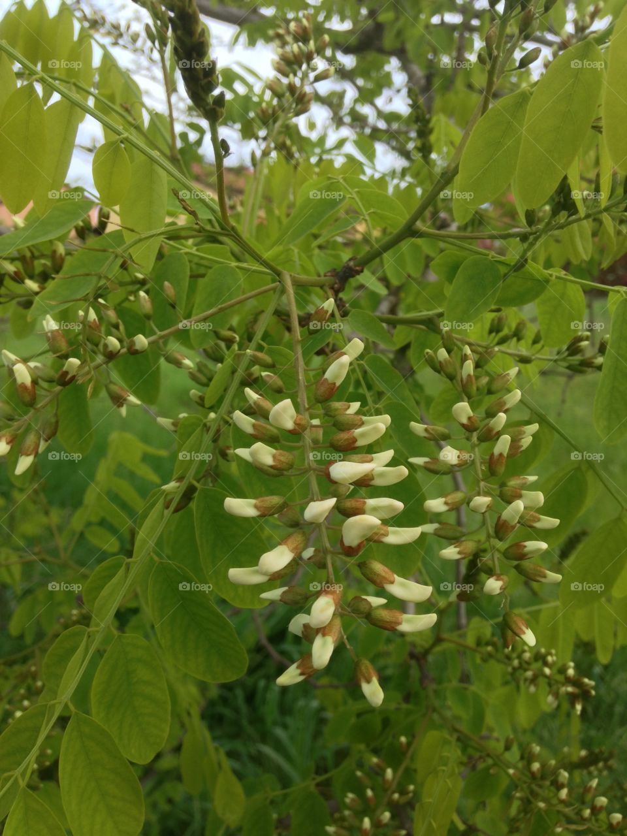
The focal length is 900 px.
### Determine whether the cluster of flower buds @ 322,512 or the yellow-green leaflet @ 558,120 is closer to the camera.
The cluster of flower buds is in front.

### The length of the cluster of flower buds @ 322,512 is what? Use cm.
Roughly 8 cm at its longest.

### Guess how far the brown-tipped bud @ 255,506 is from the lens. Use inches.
It's 8 in away.

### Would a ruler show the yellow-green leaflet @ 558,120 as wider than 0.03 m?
no

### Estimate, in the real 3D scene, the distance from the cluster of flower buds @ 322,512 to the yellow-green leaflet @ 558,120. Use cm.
It comes to 12 cm.

